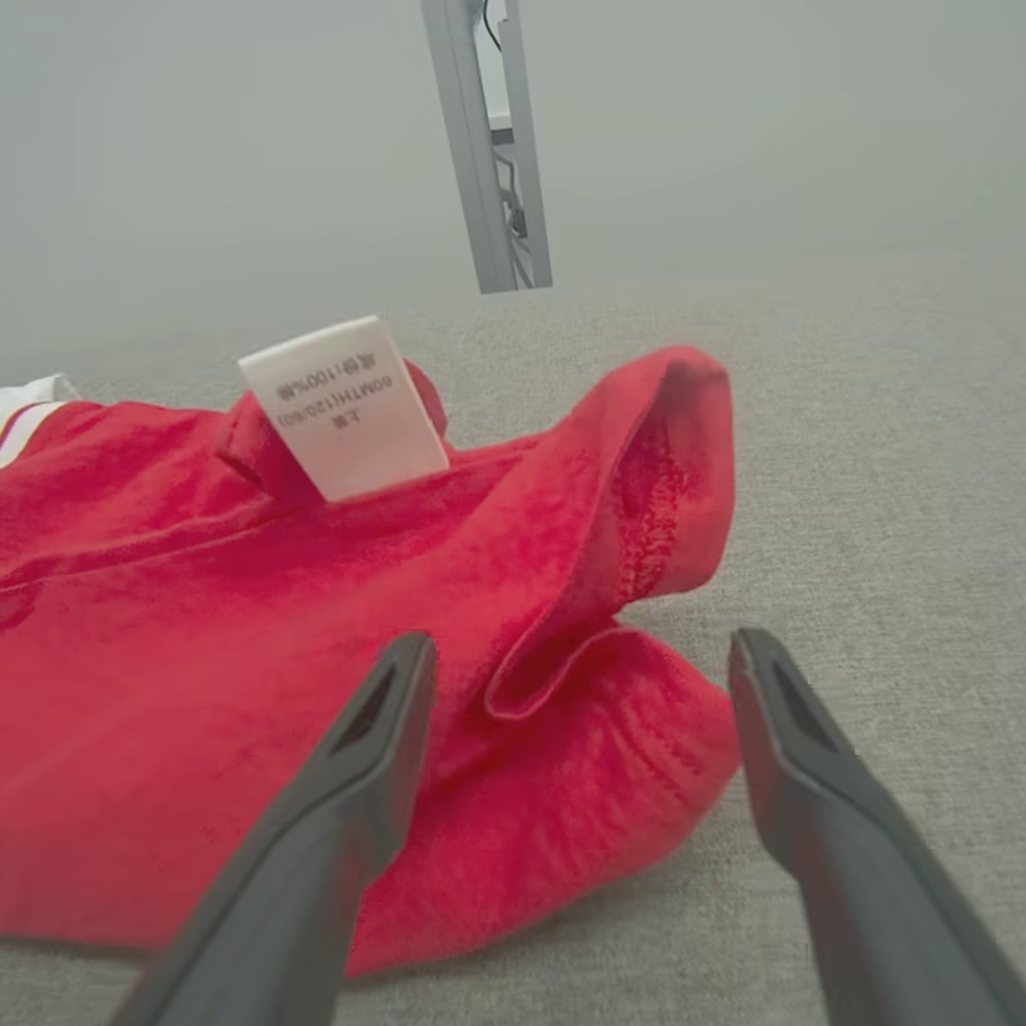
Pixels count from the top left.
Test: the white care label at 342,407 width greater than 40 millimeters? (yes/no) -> No
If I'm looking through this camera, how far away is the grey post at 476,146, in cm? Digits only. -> 61.7
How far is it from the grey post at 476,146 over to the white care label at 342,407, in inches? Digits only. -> 23.9
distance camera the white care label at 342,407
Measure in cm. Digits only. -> 12.3
